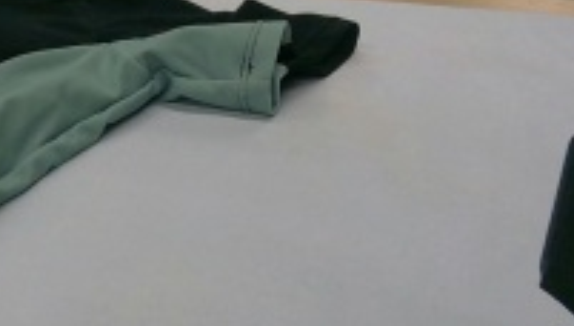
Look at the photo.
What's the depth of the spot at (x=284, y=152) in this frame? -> 11 in
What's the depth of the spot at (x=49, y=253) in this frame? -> 8 in
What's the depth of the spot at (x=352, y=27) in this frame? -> 13 in
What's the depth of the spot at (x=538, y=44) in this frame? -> 14 in
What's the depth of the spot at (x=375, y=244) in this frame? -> 9 in
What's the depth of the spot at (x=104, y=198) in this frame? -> 9 in
